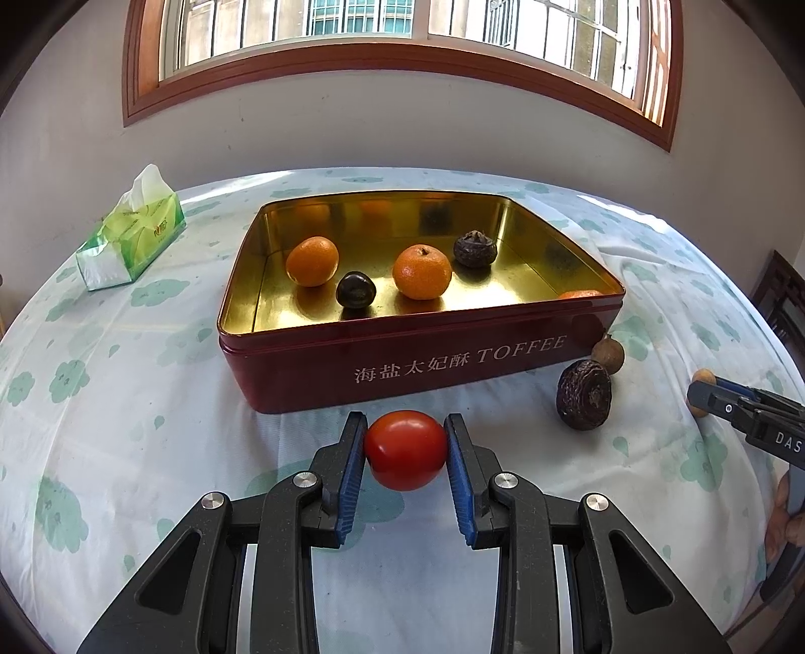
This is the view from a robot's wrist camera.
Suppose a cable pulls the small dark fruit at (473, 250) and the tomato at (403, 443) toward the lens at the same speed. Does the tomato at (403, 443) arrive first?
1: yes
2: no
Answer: 1
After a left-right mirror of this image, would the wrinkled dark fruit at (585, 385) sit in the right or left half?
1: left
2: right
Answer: 1
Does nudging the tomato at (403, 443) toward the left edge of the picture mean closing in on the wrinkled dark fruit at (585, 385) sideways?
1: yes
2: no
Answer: 2
